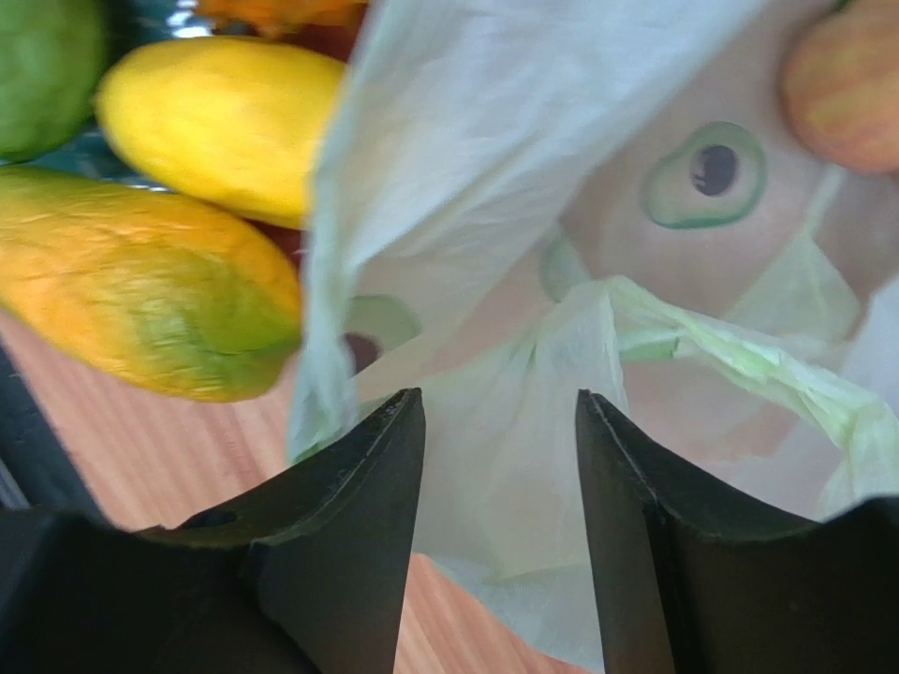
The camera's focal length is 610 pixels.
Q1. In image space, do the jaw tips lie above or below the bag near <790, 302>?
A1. below

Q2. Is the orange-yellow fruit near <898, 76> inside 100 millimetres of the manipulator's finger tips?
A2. no

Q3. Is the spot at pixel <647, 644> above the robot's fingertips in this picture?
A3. no

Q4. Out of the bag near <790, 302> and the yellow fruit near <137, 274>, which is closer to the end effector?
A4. the yellow fruit

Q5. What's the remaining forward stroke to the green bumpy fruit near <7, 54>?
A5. ~74 millimetres

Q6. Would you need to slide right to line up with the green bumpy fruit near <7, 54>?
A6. no

